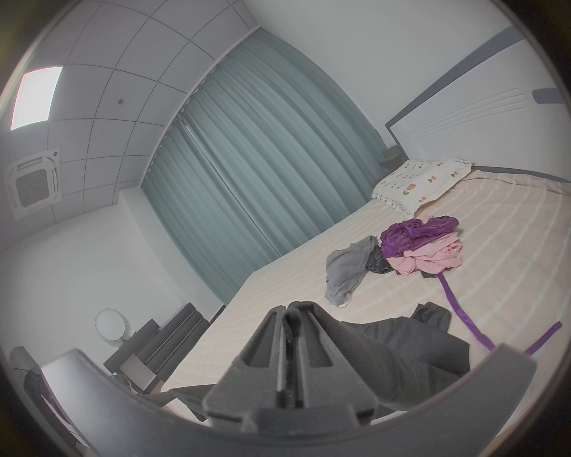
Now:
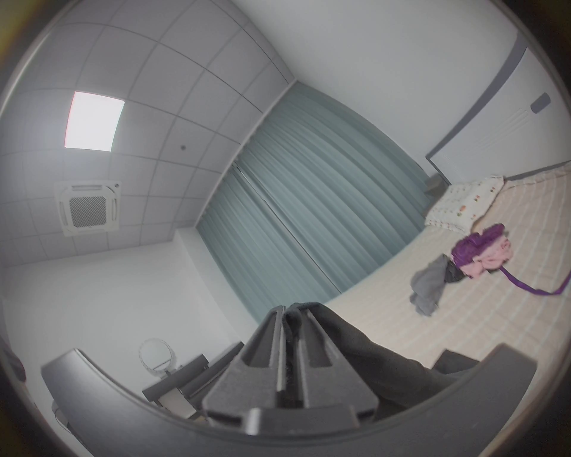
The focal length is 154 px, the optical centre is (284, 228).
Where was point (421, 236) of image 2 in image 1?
[363, 209]
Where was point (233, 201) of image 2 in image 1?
[176, 157]
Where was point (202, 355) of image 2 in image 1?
[152, 320]
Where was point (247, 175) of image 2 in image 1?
[192, 129]
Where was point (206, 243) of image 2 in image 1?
[152, 204]
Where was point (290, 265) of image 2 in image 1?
[233, 227]
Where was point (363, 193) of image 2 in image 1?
[311, 156]
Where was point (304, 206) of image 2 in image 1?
[247, 165]
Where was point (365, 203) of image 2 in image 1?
[311, 166]
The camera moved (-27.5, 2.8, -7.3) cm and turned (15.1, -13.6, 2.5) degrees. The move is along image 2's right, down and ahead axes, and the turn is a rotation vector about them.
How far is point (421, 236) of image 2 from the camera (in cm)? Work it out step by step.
Match in image 1: (363, 209)
Lens distortion: too large to triangulate
Depth ≈ 104.7 cm
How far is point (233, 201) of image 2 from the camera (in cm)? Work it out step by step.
Match in image 1: (176, 157)
Lens distortion: too large to triangulate
Depth ≈ 250.4 cm
